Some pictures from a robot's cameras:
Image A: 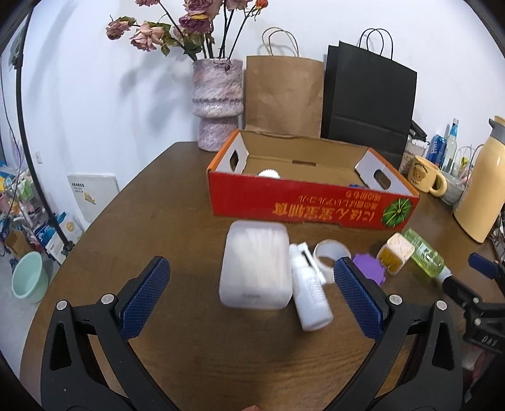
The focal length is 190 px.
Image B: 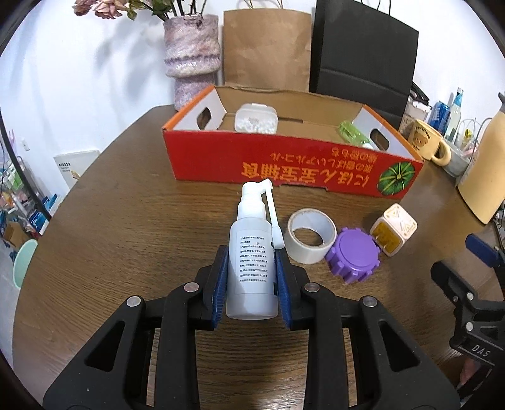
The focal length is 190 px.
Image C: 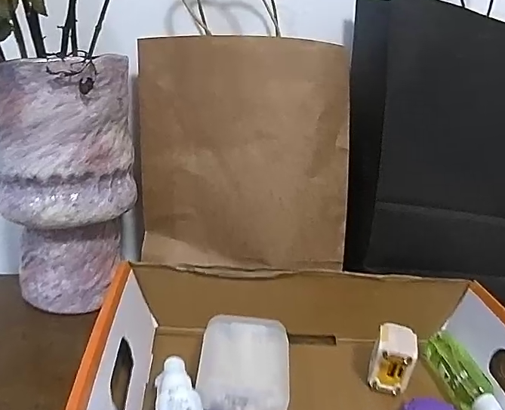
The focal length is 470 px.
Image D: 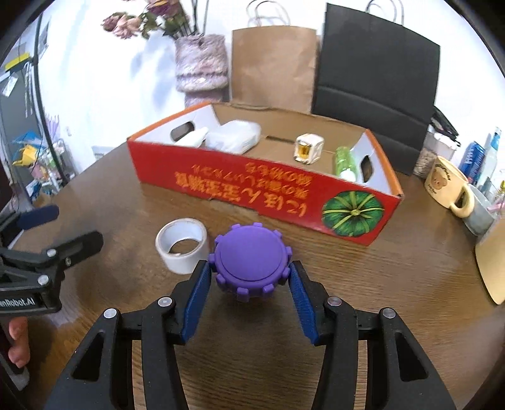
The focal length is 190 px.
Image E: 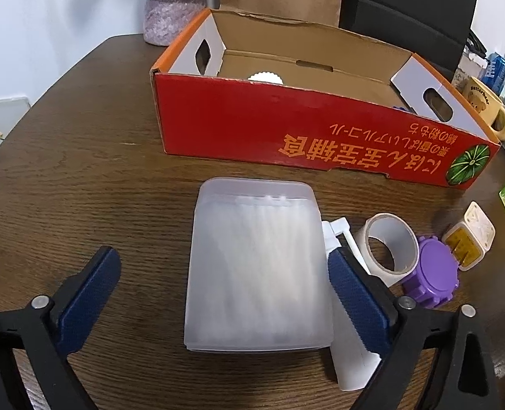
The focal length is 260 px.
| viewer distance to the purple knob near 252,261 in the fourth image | 11.3 centimetres |
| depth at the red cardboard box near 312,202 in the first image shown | 24.4 centimetres |
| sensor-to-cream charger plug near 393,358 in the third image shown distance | 33.3 centimetres |
